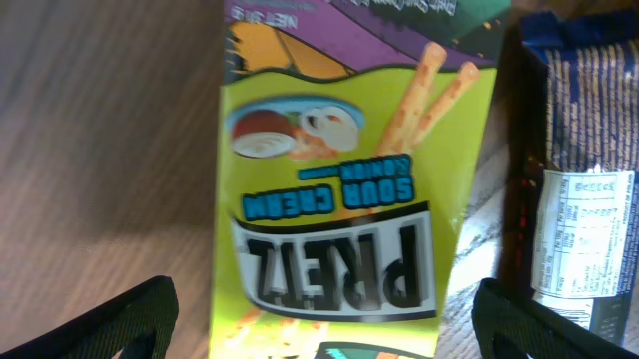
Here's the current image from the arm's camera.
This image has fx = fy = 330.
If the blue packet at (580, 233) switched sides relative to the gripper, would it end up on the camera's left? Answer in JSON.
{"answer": "yes"}
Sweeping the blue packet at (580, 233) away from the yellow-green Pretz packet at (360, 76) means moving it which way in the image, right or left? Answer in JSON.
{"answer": "right"}
